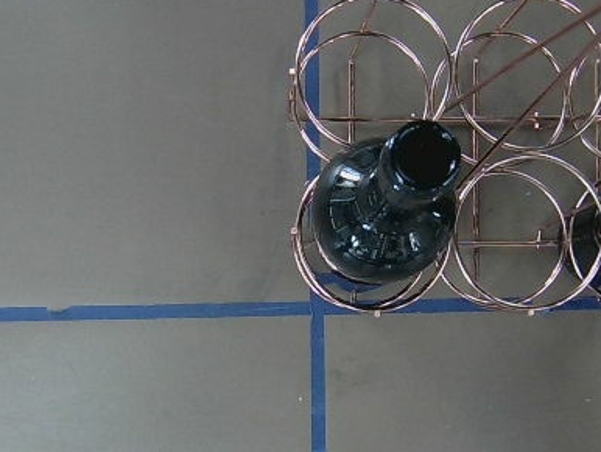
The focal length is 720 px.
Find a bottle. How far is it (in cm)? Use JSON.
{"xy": [400, 242], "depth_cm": 33.7}
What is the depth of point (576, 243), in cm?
45.2
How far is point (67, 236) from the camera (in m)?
0.504
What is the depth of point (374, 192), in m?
0.308
